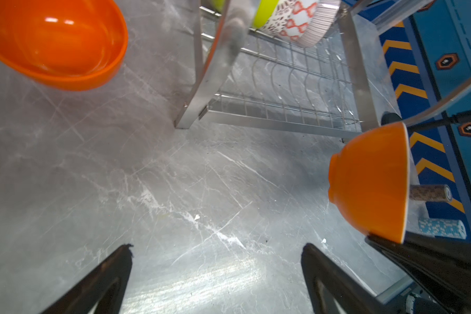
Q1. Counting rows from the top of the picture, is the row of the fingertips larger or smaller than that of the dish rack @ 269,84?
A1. Larger

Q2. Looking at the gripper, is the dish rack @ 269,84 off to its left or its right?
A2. Right

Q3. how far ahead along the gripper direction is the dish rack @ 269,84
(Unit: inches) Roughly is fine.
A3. 12 inches

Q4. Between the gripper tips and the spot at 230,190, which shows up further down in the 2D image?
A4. The gripper tips

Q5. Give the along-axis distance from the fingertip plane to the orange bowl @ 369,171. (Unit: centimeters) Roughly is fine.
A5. 7 centimeters

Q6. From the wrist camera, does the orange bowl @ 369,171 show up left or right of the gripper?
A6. Right

